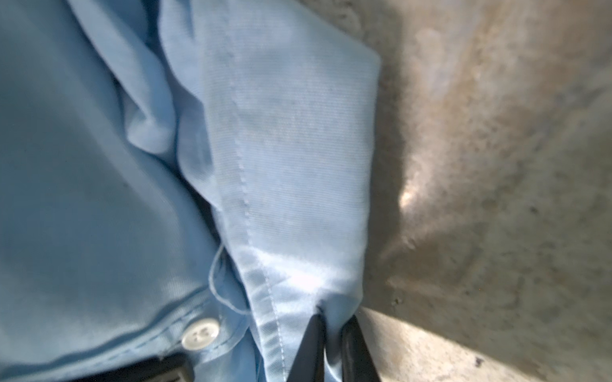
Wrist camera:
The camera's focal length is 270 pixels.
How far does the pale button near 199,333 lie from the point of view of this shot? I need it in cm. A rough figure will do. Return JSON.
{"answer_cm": 10}
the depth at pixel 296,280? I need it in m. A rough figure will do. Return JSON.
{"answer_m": 0.08}
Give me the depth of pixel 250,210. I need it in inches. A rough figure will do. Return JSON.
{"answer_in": 3}
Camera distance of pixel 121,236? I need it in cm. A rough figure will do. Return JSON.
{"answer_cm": 7}
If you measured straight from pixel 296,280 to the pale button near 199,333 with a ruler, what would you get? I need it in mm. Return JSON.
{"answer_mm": 41}
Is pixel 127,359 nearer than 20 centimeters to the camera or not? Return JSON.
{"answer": true}
